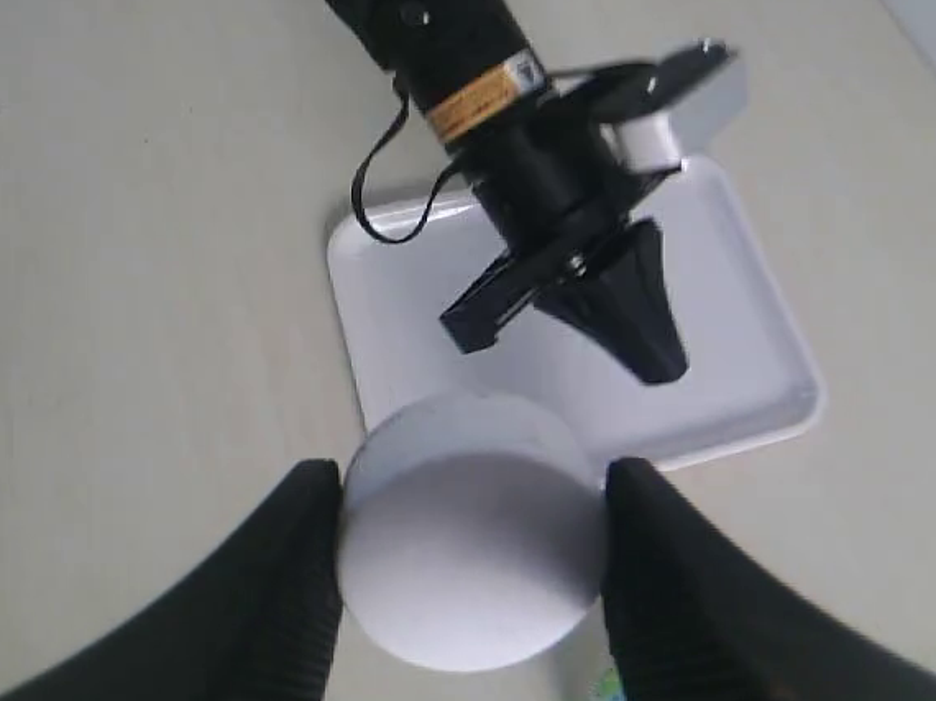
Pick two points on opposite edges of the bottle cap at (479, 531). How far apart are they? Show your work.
Physical span ≈ 3.5 cm
Edge pixels: (340, 531), (605, 531)
Apparent span = 605 − 340 = 265 px
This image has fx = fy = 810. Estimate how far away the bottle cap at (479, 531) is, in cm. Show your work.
Depth = focal length × physical span ÷ apparent span = 810 × 3.5 ÷ 265 = 10.7 cm
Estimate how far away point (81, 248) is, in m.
0.489
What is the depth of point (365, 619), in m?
0.076
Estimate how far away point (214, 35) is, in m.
0.554
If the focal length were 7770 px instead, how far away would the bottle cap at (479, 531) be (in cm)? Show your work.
Depth = focal length × physical span ÷ apparent span = 7770 × 3.5 ÷ 265 = 102.6 cm
